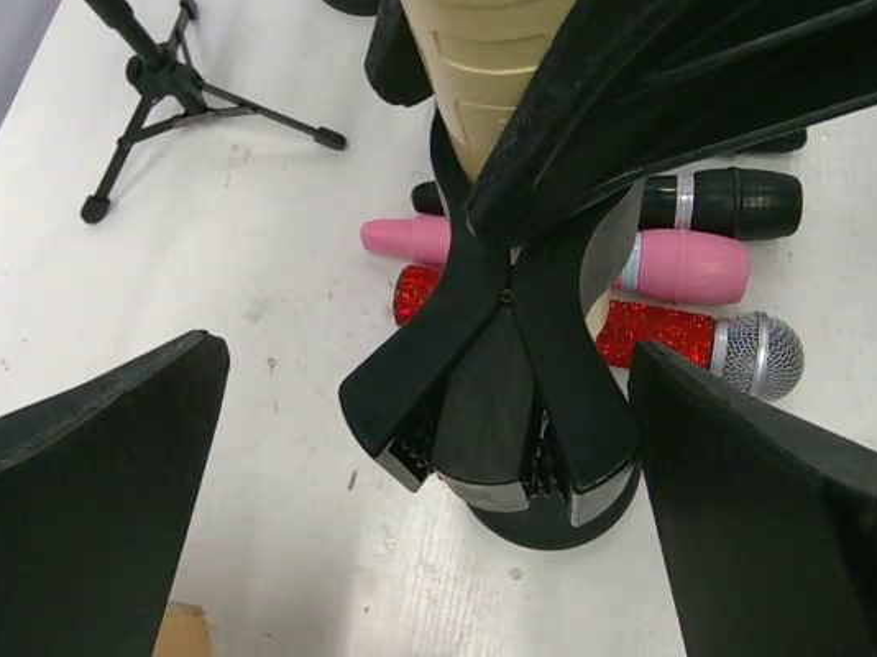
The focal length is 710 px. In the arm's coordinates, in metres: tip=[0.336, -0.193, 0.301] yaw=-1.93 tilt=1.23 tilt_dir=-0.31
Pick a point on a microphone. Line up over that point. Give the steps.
Microphone: pixel (744, 345)
Going straight down, the gripper lands at: (423, 352)
Error right in the picture ≈ 0.130 m
Error up in the picture ≈ 0.056 m
Picture right, in the arm's axes = (cos(yaw), sin(yaw)) = (cos(-1.93), sin(-1.93)) = (-0.352, -0.936)
Picture up, in the arm's axes = (-sin(yaw), cos(yaw)) = (0.936, -0.352)
Move = error right · picture right + error up · picture up = 0.130 · (-0.352, -0.936) + 0.056 · (0.936, -0.352) = (0.007, -0.141) m
Target = tip + move = (0.336, -0.193) + (0.007, -0.141) = (0.343, -0.334) m
Length of the move = √(0.007² + (-0.141)²) = 0.141 m
Already lined up (within 0.02 m)? 0.141 ≥ 0.02, so no
